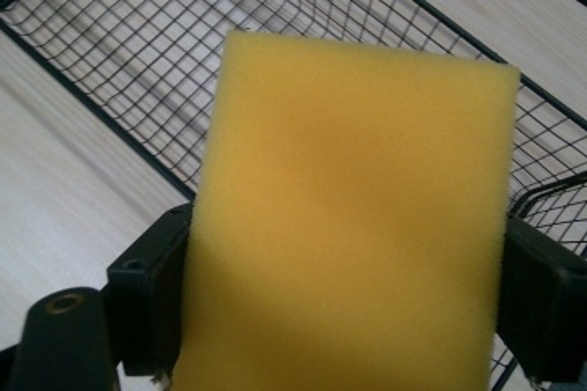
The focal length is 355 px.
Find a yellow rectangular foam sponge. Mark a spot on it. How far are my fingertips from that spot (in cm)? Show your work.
Where the fingertips would meet: at (327, 222), depth ~ 11.2 cm
Yellow rectangular foam sponge: at (346, 220), depth ~ 6.8 cm
Ahead = object depth - fingertip depth = 6.8 - 11.2 = -4.4 cm
Right of the fingertips ~ 0.0 cm
Down from the fingertips ~ -0.4 cm
Total distance = sqrt(ahead**2 + right**2 + down**2) = sqrt((-4.4)**2 + 0.0**2 + (-0.4)**2) = 4.4 cm
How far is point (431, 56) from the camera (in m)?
0.071
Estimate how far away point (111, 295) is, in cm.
6.1
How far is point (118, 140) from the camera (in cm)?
23.3
